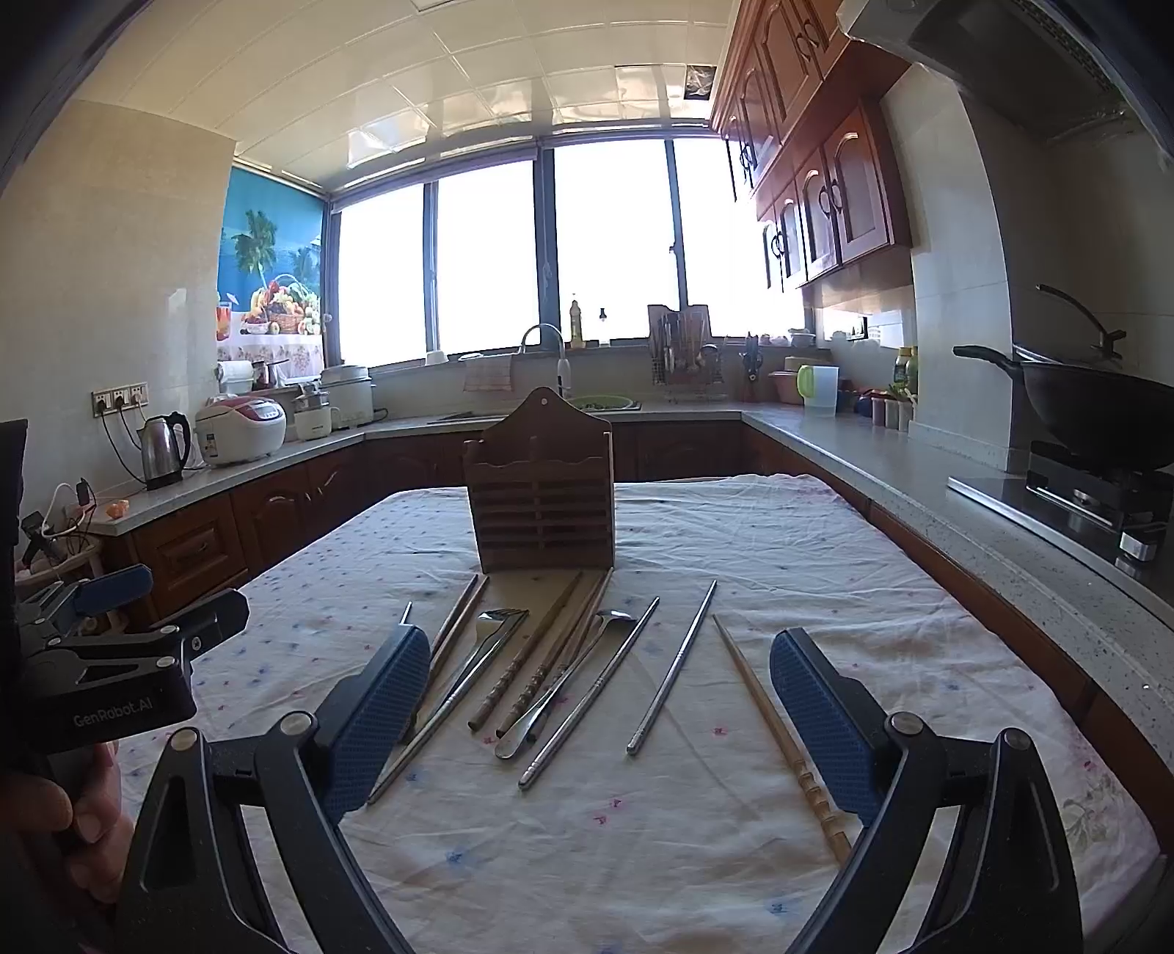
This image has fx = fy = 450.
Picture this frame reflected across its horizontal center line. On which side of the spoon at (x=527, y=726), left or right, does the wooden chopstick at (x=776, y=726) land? right
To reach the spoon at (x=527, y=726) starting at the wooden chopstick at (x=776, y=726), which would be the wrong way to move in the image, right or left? right
